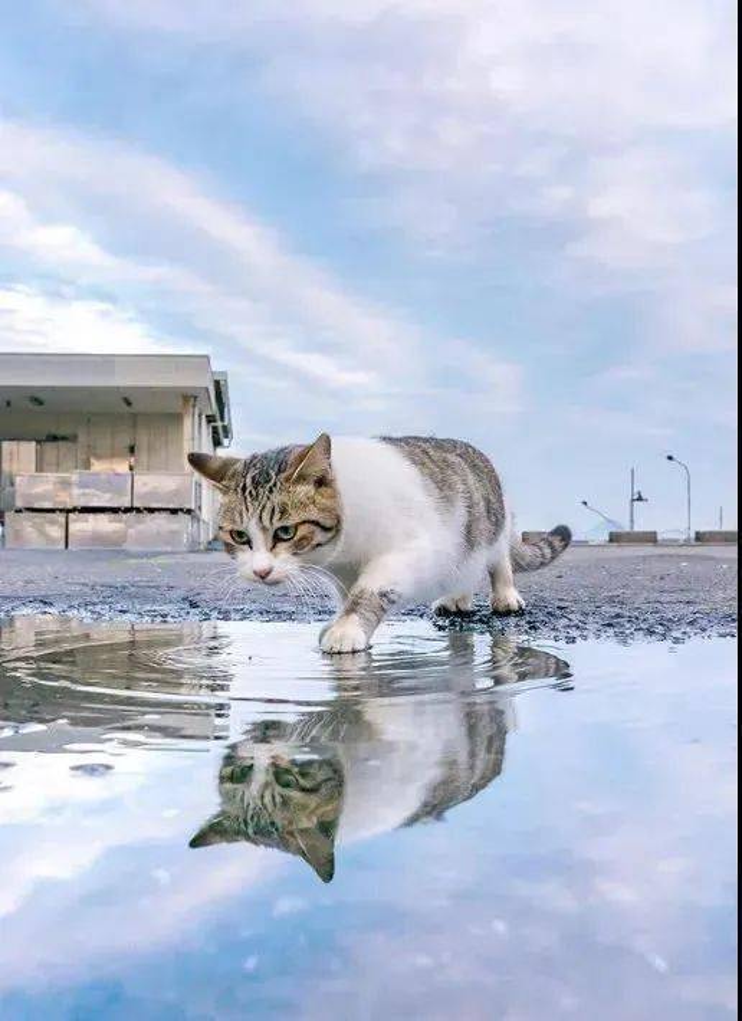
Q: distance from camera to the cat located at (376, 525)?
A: 133.0 cm
